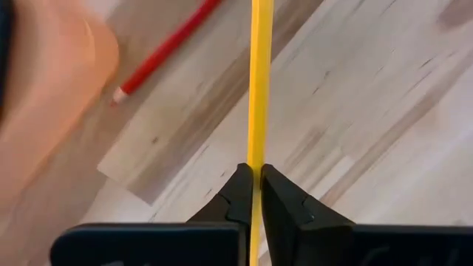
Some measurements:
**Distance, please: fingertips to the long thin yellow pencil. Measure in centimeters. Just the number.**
6.7

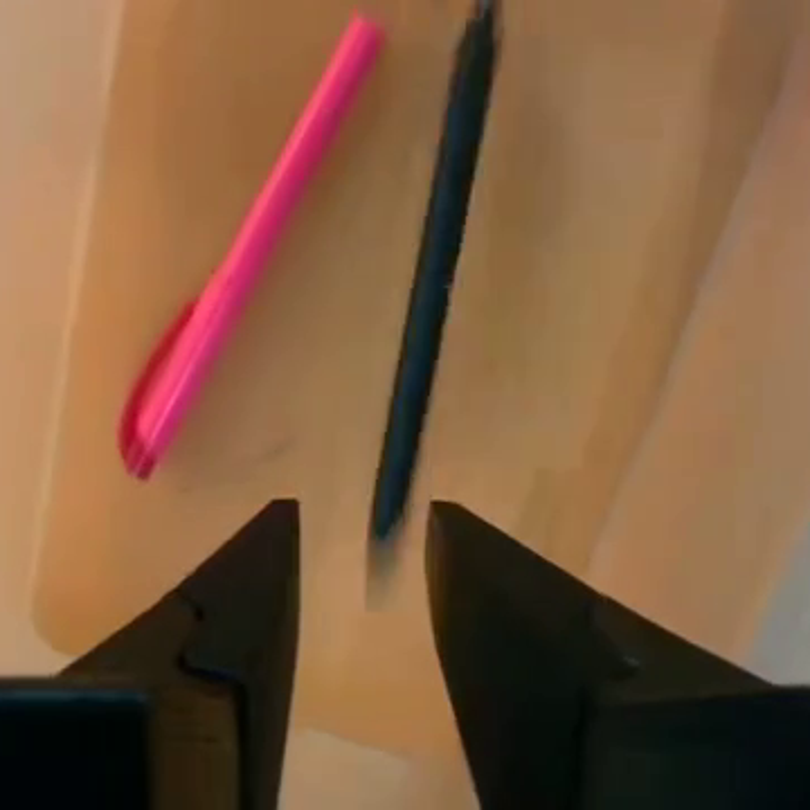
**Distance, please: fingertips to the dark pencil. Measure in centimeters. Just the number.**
13.0

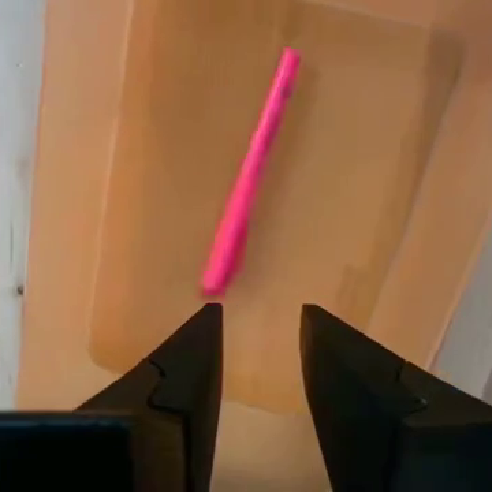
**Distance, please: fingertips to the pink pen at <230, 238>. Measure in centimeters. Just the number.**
14.5

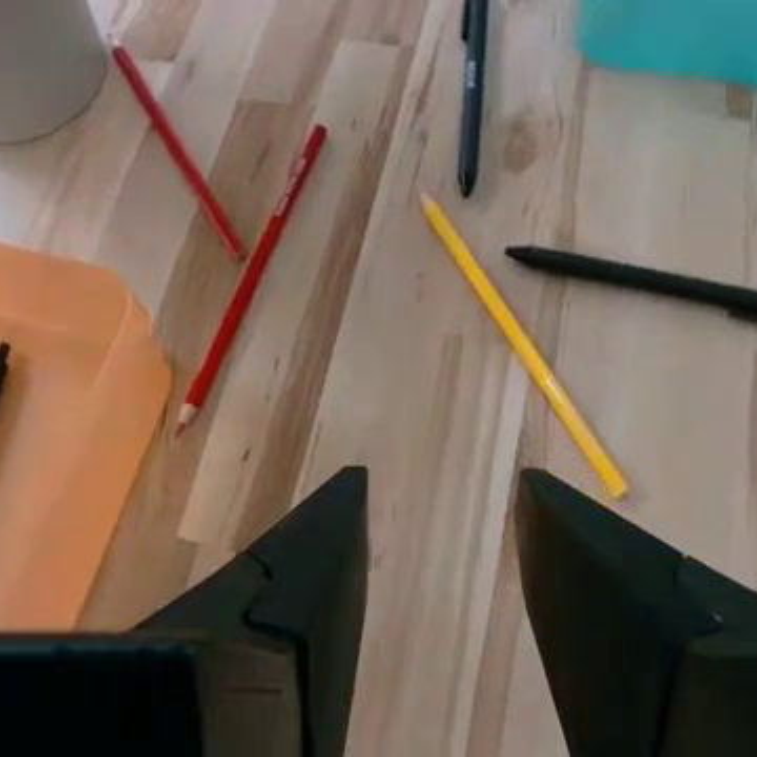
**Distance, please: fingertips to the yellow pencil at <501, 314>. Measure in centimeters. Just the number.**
20.8

